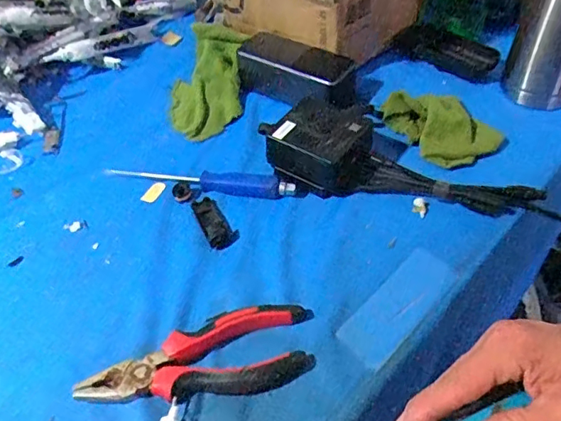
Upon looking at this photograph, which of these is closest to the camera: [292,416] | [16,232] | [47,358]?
[292,416]

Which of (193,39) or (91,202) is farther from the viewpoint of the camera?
(193,39)

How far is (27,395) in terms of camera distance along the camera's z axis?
1.216 ft

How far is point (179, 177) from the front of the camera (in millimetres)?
498

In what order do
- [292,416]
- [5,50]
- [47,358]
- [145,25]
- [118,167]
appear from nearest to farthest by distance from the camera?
[292,416], [47,358], [118,167], [5,50], [145,25]

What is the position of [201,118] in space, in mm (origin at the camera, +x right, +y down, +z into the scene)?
(-84, -98, 557)

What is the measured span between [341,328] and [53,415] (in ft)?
0.694

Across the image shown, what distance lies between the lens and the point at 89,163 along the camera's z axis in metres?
0.533

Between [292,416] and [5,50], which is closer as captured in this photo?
[292,416]

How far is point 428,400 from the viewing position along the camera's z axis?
11.56 inches

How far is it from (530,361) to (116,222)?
0.353 m

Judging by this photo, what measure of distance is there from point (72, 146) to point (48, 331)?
0.223m

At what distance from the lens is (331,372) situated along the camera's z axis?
0.368 m

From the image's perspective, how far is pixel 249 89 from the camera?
0.590m

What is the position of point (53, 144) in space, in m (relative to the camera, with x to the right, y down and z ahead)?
(-0.240, -0.070, 0.552)

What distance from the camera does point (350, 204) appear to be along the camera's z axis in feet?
1.558

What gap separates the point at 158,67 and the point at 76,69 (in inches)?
4.16

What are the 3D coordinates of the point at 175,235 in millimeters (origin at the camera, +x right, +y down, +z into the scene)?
(-91, 22, 454)

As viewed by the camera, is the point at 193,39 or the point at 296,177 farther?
the point at 193,39

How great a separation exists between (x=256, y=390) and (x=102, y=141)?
326 mm

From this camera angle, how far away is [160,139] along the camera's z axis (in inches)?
21.38

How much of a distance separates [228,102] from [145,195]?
149mm

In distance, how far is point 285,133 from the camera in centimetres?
48.2
